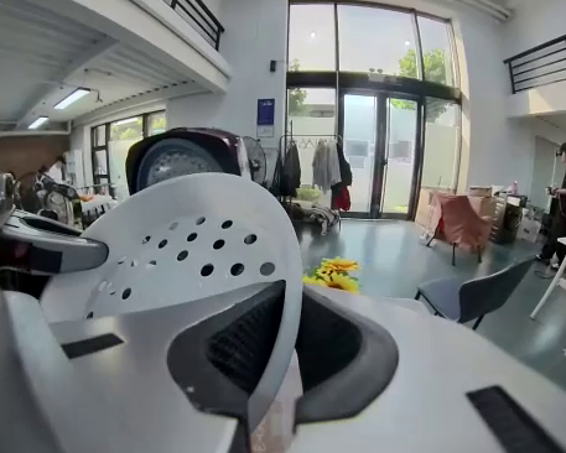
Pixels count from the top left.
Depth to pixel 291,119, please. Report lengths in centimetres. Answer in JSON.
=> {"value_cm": 293.7}
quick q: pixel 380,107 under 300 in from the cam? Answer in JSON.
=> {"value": true}
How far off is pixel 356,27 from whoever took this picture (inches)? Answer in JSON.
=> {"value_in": 83.6}
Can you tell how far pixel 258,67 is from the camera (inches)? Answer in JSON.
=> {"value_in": 97.3}
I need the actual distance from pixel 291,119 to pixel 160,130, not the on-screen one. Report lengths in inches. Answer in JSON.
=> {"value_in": 113.8}
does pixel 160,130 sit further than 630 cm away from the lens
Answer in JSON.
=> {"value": false}
